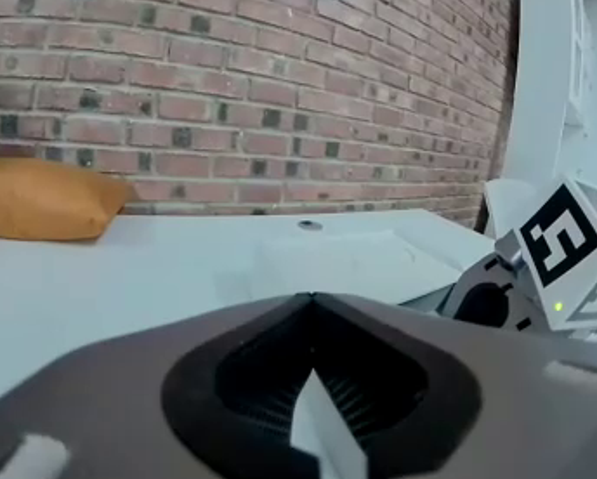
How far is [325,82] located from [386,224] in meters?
0.412

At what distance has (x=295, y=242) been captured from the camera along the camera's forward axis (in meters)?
0.361

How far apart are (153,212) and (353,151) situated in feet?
1.733

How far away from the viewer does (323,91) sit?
568mm

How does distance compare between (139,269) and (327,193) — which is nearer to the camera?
(139,269)

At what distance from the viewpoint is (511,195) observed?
0.737 meters

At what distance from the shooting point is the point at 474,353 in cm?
6.5

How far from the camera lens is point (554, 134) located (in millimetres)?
762

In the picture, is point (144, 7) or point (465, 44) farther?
point (465, 44)

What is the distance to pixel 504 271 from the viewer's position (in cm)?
20.0

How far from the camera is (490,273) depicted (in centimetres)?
21.3

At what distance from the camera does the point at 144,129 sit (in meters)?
0.451

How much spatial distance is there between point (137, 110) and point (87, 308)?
14.58 inches

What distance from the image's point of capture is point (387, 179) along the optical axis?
794 mm

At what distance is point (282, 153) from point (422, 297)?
45.0 centimetres

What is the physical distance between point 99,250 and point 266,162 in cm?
38.6

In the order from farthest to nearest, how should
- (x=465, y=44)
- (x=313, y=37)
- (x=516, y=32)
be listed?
(x=516, y=32)
(x=465, y=44)
(x=313, y=37)

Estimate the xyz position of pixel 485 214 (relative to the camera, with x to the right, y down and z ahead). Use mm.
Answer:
(1025, -91, 1257)

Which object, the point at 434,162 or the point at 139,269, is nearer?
the point at 139,269

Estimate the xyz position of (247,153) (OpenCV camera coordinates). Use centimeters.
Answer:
(-11.9, -19.1, 56.5)

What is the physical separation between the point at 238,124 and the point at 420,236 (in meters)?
0.526

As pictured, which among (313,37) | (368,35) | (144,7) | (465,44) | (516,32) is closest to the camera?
(144,7)

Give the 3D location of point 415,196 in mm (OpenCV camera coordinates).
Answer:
(428, -142, 895)
